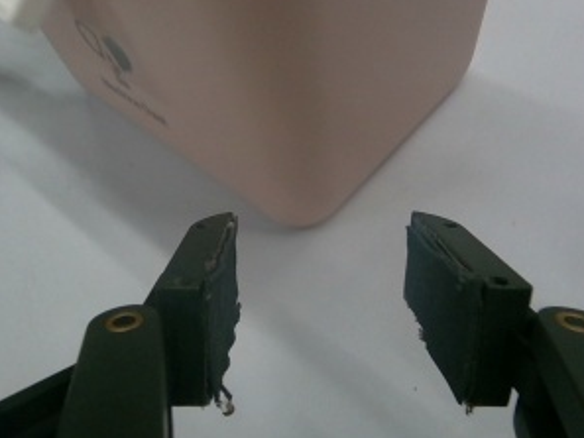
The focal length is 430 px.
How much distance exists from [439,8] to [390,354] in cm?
13.4

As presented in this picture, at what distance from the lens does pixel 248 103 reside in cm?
13.5

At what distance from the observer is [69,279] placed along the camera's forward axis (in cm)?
19.6

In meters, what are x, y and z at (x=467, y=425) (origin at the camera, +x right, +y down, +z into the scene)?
(0.058, 0.068, 0.141)

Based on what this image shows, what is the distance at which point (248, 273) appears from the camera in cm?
18.5

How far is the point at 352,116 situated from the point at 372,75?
0.052 ft

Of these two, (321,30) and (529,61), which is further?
(529,61)

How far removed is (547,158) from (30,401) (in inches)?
8.38

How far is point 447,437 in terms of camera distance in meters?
0.14

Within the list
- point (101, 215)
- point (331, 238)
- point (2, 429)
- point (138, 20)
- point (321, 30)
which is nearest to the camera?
point (2, 429)

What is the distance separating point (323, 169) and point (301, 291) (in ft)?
0.17

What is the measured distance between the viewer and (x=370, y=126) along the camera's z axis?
0.17 meters

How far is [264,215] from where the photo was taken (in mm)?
201

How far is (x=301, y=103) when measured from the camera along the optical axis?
135 mm

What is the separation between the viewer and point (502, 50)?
9.55 inches

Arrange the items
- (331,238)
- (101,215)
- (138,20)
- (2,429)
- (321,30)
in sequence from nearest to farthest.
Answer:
(2,429) → (321,30) → (138,20) → (331,238) → (101,215)

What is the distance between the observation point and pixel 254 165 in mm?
164

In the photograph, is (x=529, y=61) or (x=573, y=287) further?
(x=529, y=61)

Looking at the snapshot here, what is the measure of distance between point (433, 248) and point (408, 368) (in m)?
0.08

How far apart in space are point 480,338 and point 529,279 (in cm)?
11.0

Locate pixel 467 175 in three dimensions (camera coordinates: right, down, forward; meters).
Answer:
(0.080, -0.020, 0.197)

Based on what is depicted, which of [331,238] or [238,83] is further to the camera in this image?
[331,238]

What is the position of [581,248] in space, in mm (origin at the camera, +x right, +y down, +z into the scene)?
(114, 12, 169)
